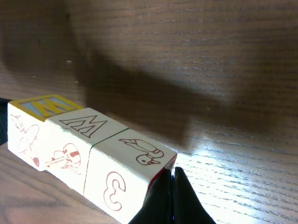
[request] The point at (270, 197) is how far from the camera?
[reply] 11.2 centimetres
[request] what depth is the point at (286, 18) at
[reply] 9.9 centimetres
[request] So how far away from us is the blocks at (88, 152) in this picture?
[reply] 9.1 centimetres
